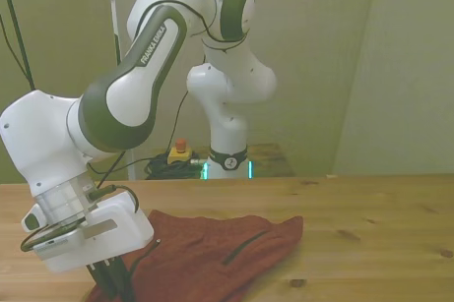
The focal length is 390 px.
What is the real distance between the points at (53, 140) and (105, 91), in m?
0.101
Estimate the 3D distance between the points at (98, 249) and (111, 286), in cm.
7.5
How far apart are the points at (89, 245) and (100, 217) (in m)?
0.055
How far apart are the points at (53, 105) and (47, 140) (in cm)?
5.9
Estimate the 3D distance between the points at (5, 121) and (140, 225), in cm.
22.5
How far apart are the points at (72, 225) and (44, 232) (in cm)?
6.0
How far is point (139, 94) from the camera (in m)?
0.500
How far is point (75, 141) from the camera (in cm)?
55.6
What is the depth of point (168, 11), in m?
0.577
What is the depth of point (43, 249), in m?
0.607
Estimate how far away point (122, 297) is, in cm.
58.7
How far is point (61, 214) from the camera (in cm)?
53.2
